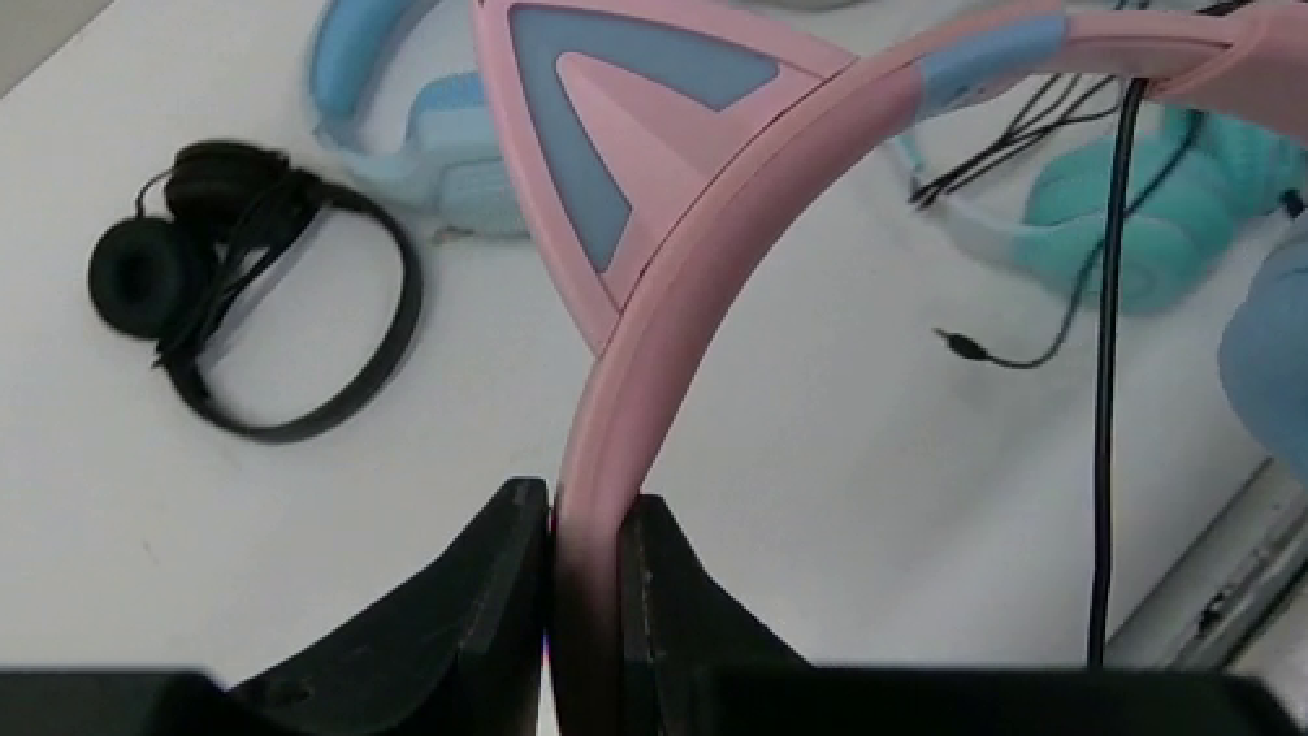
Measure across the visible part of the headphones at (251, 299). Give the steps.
Real size: about 14.1 cm
Opposite edges: (175, 389), (346, 190)
Apparent size = sqrt((346 - 175)^2 + (389 - 190)^2) = 262 px
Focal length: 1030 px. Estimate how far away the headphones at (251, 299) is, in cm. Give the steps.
Depth = focal length * real size / apparent size = 1030 * 14.1 / 262 = 55.4 cm
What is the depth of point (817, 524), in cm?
49.1
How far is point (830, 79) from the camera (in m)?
0.137
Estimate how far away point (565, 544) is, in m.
0.128
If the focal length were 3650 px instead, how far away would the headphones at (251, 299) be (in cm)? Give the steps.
Depth = focal length * real size / apparent size = 3650 * 14.1 / 262 = 196.4 cm
